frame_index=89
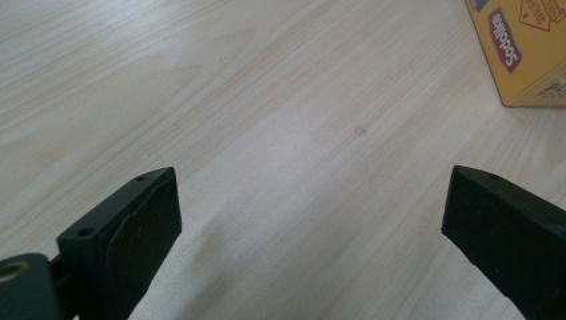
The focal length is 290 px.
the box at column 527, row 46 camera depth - 15 cm
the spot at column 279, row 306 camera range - 12 cm
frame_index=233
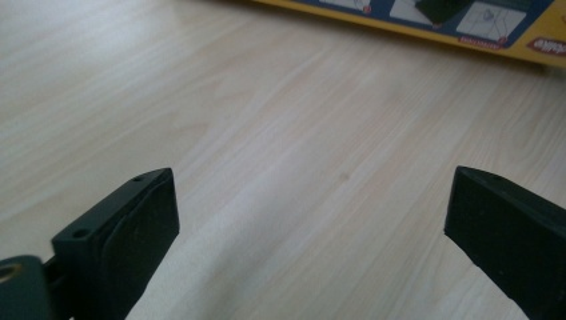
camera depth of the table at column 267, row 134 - 19 cm
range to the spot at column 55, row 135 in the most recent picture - 17 cm
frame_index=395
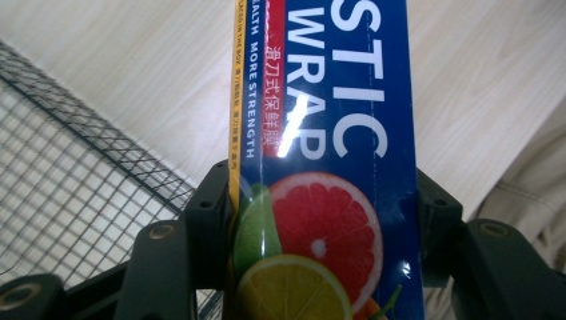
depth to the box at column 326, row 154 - 7 cm
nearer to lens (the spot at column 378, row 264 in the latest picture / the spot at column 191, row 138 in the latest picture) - The spot at column 378, row 264 in the latest picture
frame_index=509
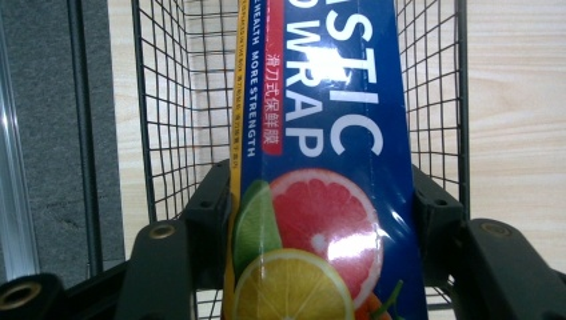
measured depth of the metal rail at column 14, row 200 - 81 cm
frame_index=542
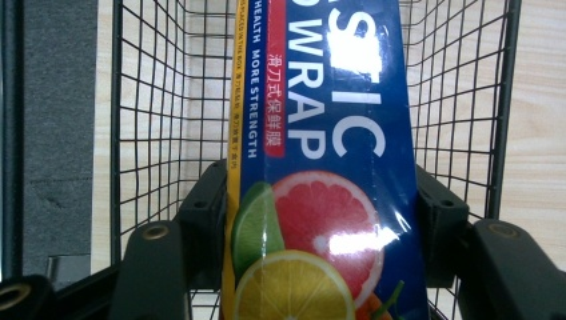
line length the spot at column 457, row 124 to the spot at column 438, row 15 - 7 cm
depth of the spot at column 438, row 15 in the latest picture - 18 cm
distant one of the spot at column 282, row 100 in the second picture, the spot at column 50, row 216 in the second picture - The spot at column 282, row 100 in the second picture
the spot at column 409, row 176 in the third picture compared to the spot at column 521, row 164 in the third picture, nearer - The spot at column 409, row 176 in the third picture
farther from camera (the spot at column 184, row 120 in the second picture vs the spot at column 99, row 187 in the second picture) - The spot at column 184, row 120 in the second picture
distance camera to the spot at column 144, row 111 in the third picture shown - 24 cm
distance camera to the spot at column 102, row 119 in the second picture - 18 cm
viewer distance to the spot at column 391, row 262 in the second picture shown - 16 cm
